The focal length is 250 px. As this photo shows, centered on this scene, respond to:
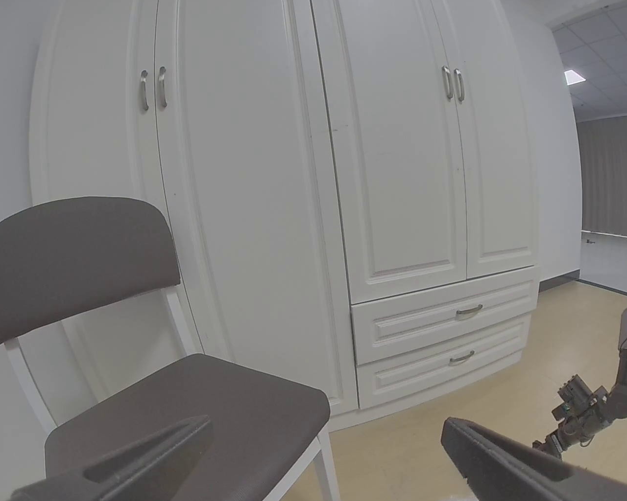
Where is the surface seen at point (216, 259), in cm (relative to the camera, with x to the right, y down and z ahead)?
(-22.7, 1.5, 57.8)

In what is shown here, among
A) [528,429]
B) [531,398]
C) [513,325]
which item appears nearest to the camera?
[528,429]

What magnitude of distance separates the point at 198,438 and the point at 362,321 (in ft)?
2.025

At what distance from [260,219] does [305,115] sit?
271mm

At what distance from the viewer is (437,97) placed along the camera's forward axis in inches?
25.31

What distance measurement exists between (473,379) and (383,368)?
448mm

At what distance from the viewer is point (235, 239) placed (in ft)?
1.911

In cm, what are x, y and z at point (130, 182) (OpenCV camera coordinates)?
(-42.2, -17.3, 52.0)

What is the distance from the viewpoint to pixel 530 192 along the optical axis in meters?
0.747

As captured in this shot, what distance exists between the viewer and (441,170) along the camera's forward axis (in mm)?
668

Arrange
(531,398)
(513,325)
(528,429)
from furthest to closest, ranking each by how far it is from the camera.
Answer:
(513,325) > (531,398) > (528,429)

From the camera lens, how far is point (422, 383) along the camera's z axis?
0.733 meters

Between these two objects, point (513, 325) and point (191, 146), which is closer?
point (191, 146)

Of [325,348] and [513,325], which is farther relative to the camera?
[513,325]

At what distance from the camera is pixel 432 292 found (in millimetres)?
685

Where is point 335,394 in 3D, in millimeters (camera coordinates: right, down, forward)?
(63, 426, 675)

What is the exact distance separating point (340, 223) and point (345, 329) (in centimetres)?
27.8

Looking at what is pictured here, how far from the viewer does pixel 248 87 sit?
0.552m

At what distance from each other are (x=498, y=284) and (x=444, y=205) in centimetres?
35.1

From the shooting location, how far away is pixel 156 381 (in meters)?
0.386

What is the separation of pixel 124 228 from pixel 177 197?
14.5cm

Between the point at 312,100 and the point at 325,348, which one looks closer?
the point at 312,100

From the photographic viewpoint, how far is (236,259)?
1.924 ft
